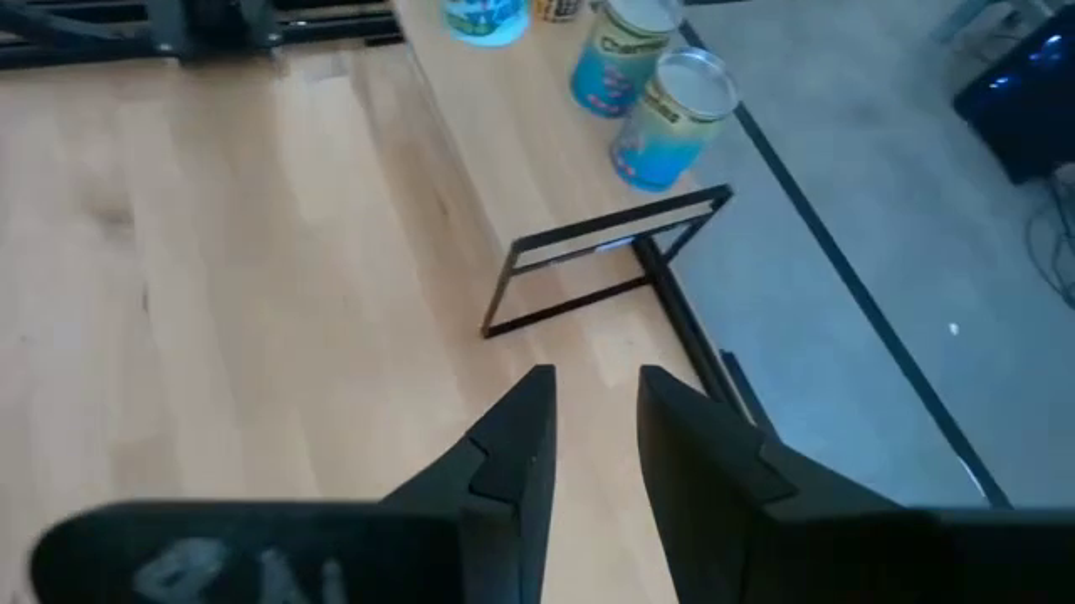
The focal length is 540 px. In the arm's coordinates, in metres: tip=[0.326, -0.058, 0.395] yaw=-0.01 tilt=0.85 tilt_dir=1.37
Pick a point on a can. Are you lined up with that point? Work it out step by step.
Can: pixel (674, 123)
Going straight down, the gripper lands at: (451, 524)
Gap right in the picture ≈ 0.129 m
Gap up in the picture ≈ 0.264 m
Picture right, in the arm's axes = (cos(yaw), sin(yaw)) = (cos(-0.01), sin(-0.01)) = (1.000, -0.010)
Picture up, in the arm's axes = (-sin(yaw), cos(yaw)) = (0.010, 1.000)
Move = gap right × picture right + gap up × picture up = 0.129 × (1.000, -0.010) + 0.264 × (0.010, 1.000) = (0.132, 0.263) m
Goal = tip + move = (0.326, -0.058) + (0.132, 0.263) = (0.458, 0.205) m
Distance to move = √(0.132² + 0.263²) = 0.294 m
Lined up (within 0.02 m)? 0.294 ≥ 0.02, so no
